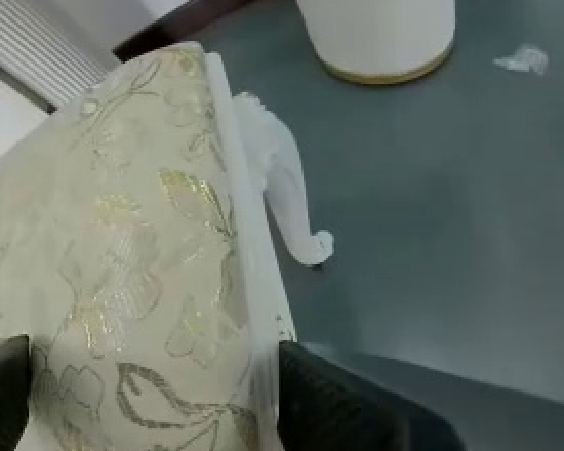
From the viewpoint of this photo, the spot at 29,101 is 35.8 cm away.
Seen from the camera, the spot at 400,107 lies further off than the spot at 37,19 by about 21.2 cm.
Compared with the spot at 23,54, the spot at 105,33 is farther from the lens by 42.5 cm.
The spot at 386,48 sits 49.8 cm from the camera.
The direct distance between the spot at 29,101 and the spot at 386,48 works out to 60.1 cm.
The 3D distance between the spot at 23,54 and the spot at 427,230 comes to 67.9 cm.
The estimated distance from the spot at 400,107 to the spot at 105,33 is 85.7 cm.
